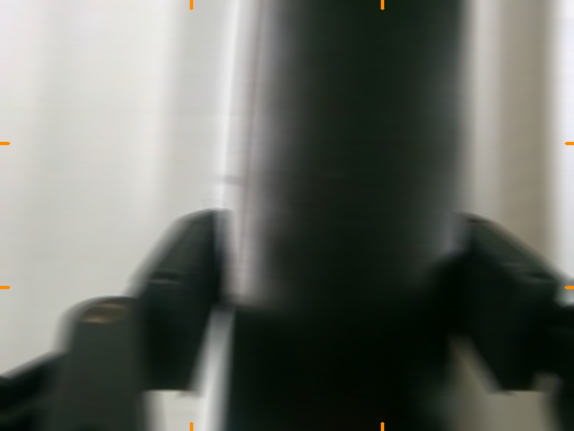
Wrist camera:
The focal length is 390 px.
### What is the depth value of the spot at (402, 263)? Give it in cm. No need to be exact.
8 cm.

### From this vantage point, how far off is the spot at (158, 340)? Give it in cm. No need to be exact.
7 cm.

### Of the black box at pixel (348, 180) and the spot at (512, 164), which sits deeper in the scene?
The spot at (512, 164).

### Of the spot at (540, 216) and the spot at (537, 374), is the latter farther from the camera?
Nope.

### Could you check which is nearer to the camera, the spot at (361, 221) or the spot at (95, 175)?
The spot at (361, 221).

